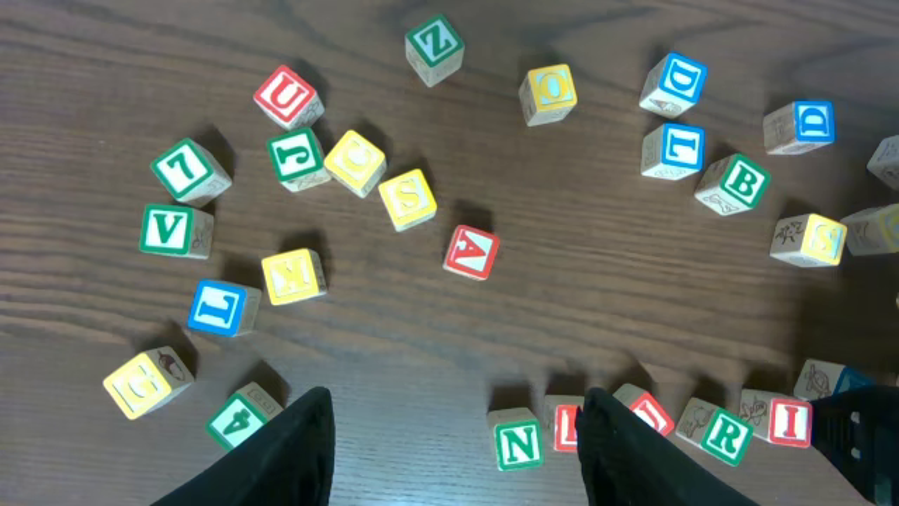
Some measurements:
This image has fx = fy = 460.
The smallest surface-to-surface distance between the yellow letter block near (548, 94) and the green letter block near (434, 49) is 45 mm.
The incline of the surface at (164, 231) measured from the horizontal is 0°.
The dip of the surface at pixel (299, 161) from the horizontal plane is 1°.
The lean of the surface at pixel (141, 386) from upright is 89°.
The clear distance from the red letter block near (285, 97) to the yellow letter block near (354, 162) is 30 mm.
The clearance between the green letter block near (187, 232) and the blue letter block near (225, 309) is 17 mm.
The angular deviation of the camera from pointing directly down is 6°.
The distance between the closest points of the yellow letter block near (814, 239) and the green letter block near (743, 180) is 32 mm.
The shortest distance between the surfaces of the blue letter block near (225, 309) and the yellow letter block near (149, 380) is 25 mm.
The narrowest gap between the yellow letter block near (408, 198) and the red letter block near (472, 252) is 17 mm.
